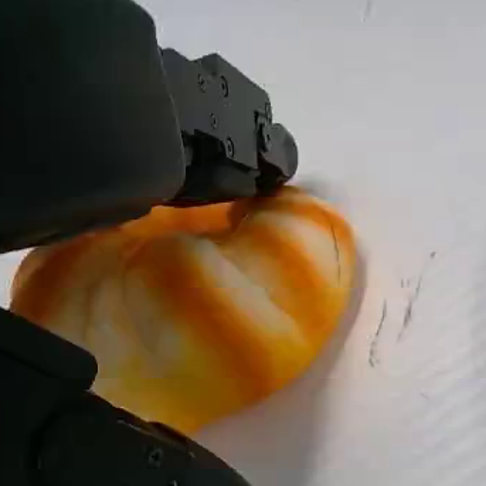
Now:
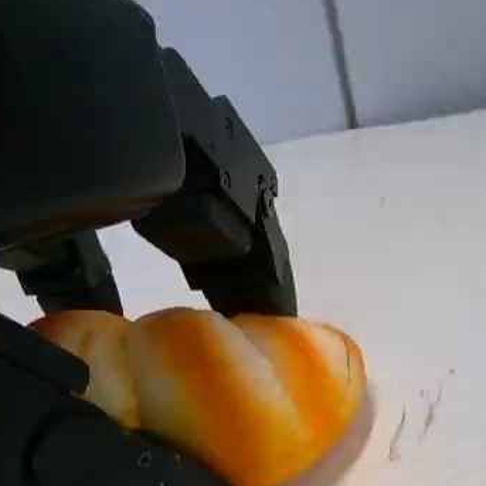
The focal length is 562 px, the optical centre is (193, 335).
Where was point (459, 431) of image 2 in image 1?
[435, 330]
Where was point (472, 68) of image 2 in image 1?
out of view
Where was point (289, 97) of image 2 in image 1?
out of view
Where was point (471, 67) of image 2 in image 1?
out of view
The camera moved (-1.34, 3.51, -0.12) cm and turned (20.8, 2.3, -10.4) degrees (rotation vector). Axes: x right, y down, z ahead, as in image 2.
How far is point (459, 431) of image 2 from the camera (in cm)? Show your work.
Match in image 1: (435, 330)
Lens distortion: small
With the camera's turn undone = (435, 330) rotated by (-20.8, -2.3, 10.4) degrees = (404, 586)
Shift in y = 586 - 431 = 155 px
Pixels from centre = 586 - 335 = 251 px
Depth = (focal length * move down - pixels from centre * move ahead) / shift = (562 * 3.51 - 251 * (-0.12)) / 155 = (1972.62 - (-30.12)) / 155 = 2002.74 / 155 = 12.9 cm
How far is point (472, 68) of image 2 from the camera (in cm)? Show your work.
Match in image 1: out of view, so can't triangulate
Depth by eye ≈ 37.8 cm
